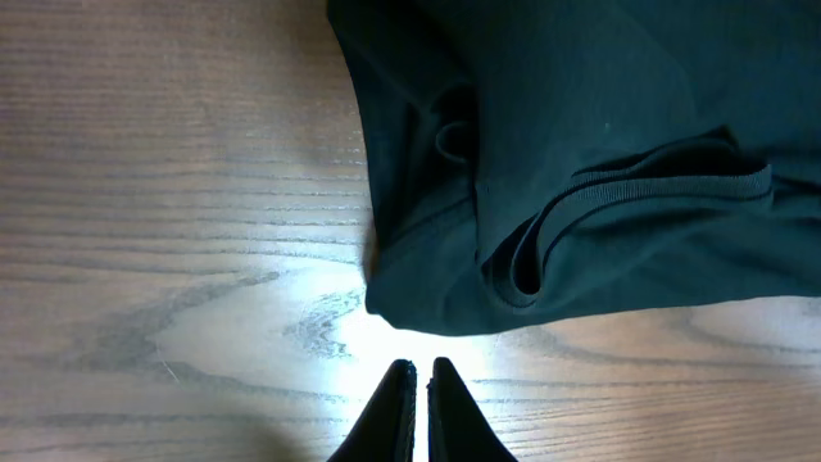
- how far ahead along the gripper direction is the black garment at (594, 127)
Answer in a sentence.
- The approach depth from the fingertips to the black garment at (594, 127) is about 9.4 centimeters.
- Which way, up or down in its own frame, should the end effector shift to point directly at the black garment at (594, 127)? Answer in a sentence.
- For pointing at the black garment at (594, 127), the required vertical shift in the gripper's own frame is up.
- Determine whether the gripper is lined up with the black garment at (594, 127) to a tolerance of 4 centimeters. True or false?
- False.
